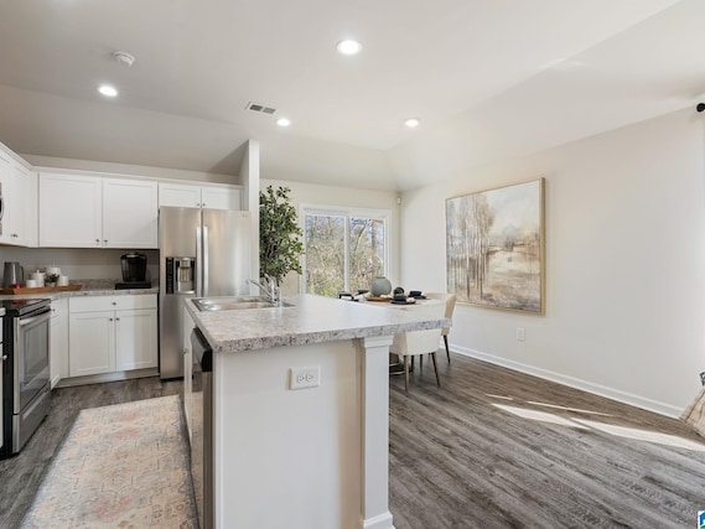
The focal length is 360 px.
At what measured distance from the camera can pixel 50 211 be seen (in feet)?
12.0

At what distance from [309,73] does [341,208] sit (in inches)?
108

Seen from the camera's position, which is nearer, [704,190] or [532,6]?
[532,6]

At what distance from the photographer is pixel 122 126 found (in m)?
3.78

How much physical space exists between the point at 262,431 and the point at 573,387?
11.1 feet

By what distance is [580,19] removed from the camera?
2.30 metres

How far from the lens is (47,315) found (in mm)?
2771

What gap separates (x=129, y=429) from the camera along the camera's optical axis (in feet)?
8.58

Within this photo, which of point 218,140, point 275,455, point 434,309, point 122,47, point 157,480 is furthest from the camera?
point 218,140

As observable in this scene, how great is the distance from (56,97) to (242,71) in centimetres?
192

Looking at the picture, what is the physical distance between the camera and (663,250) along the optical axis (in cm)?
301

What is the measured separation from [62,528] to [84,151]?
3.75 metres

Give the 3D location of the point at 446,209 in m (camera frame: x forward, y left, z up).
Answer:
(5.07, -1.31, 0.76)

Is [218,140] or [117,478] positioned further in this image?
[218,140]

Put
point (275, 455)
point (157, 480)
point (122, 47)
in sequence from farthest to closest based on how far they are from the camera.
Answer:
point (122, 47), point (157, 480), point (275, 455)

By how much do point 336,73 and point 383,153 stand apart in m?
2.35

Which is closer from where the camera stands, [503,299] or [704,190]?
[704,190]

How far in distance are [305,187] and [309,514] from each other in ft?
14.6

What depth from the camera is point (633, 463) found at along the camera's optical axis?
2198 millimetres

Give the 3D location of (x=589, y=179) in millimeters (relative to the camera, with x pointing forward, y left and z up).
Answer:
(3508, -2273, 821)

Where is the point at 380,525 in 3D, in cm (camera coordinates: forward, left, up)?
(154, -12, -111)

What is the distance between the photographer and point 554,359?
378cm

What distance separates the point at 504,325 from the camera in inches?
169
